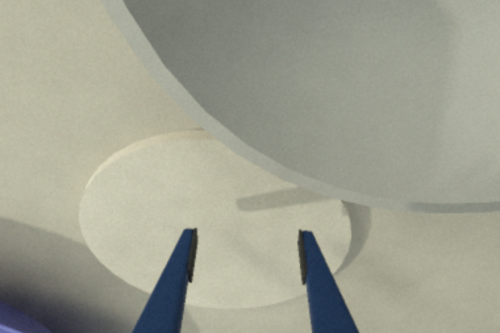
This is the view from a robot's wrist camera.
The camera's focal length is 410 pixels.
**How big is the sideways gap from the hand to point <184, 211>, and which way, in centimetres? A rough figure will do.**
left by 2 cm

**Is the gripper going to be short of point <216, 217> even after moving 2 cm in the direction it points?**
nope

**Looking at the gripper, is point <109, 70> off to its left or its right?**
left

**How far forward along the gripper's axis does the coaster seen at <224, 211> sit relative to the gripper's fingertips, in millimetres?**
9 mm

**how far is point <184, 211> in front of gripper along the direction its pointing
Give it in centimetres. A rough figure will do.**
1 cm

